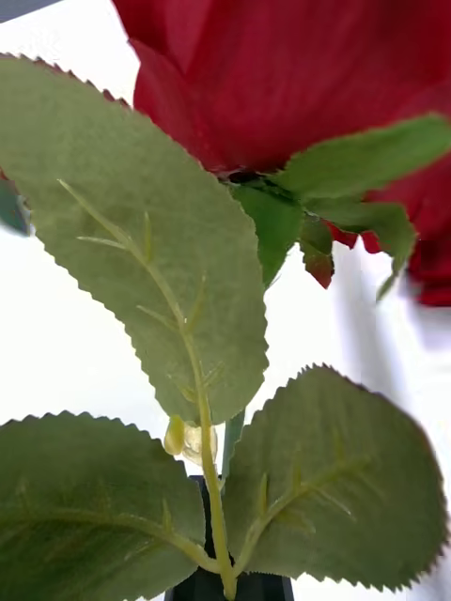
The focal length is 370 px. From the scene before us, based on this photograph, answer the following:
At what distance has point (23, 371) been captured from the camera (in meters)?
0.312

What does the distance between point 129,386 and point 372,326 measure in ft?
0.661

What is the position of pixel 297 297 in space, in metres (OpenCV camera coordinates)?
(0.061, -0.004, 0.294)

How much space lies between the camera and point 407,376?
0.933 feet

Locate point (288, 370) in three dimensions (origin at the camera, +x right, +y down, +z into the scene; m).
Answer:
(0.054, 0.055, 0.295)

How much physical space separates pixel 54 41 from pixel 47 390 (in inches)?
11.70

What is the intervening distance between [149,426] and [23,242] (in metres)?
0.189

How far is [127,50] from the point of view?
307 millimetres

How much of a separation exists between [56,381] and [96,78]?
0.259 meters

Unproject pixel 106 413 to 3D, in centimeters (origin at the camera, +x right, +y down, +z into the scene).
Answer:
(-9.5, 9.3, 30.6)

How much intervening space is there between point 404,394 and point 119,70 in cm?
35.2

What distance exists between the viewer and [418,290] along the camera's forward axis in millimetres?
261

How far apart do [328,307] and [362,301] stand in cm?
2.7

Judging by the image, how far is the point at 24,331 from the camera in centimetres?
31.2

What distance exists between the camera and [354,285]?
29.1cm

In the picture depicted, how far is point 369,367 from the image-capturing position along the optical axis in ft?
0.948

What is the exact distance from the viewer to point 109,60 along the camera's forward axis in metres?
0.308

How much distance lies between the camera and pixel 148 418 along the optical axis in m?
0.303
